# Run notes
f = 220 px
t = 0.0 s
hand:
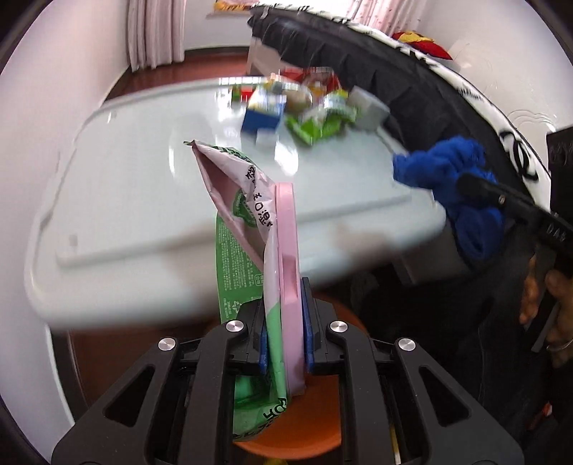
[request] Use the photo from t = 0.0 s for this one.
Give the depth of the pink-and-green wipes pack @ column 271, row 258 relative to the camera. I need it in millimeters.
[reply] 86 mm.
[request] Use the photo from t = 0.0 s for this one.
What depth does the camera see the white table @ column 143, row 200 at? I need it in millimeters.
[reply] 205 mm.
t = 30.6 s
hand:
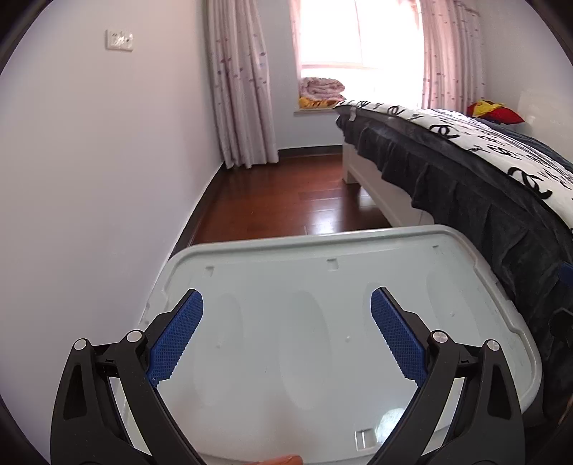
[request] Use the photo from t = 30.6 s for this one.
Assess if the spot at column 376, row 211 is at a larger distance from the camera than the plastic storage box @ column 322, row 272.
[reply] Yes.
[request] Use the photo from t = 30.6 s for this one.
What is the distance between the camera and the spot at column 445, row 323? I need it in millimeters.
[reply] 243 mm.
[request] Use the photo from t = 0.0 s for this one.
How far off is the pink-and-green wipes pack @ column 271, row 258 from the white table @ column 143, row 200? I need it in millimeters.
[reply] 202 mm.
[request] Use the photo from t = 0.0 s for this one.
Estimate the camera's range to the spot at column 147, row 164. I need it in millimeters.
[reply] 233 mm.
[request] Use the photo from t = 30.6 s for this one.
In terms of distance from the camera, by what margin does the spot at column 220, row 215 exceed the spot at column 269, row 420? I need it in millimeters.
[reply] 1095 mm.
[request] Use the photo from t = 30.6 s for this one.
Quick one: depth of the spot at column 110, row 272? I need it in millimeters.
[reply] 472 mm.
